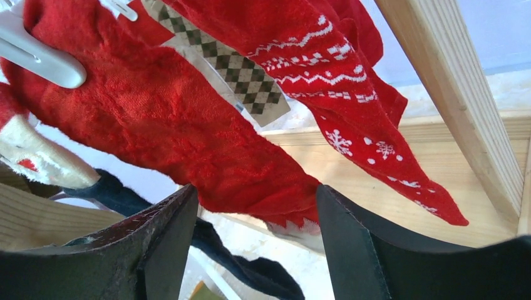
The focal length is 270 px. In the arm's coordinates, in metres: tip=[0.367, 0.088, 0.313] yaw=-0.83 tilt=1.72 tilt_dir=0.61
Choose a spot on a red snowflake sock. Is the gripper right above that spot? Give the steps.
Red snowflake sock: at (342, 97)
Where the gripper would land: (283, 209)
Error right in the picture ≈ 0.061 m
Error up in the picture ≈ 0.024 m
Picture right, in the arm's axes = (cos(yaw), sin(yaw)) = (cos(-0.83), sin(-0.83)) = (0.675, -0.738)
Picture up, in the arm's axes = (-sin(yaw), cos(yaw)) = (0.738, 0.675)
Move = error right × picture right + error up × picture up = 0.061 × (0.675, -0.738) + 0.024 × (0.738, 0.675) = (0.059, -0.029) m
Goal = tip + move = (0.367, 0.088) + (0.059, -0.029) = (0.426, 0.059) m
Distance to move = √(0.059² + (-0.029)²) = 0.066 m
Lined up (within 0.02 m)? 0.066 ≥ 0.02, so no
